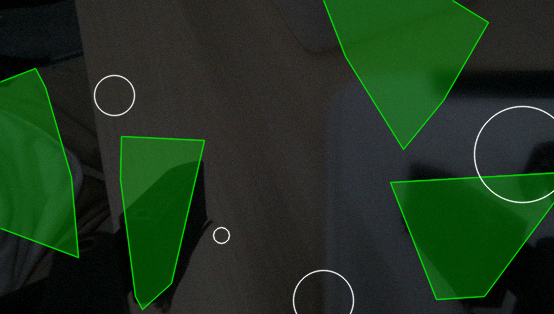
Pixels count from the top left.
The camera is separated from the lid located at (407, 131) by 14.6 centimetres.
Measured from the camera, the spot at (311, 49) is 20.2 centimetres away.
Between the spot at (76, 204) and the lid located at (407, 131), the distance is 29.1 centimetres.
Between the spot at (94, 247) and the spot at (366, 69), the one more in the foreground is the spot at (94, 247).
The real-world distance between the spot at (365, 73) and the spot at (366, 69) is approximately 0.4 centimetres.
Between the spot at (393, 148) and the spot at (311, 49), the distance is 9.9 centimetres.
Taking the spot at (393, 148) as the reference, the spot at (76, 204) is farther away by 12.5 centimetres.
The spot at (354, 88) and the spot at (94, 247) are 14.3 centimetres apart.
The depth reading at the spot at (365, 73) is 19.9 centimetres.
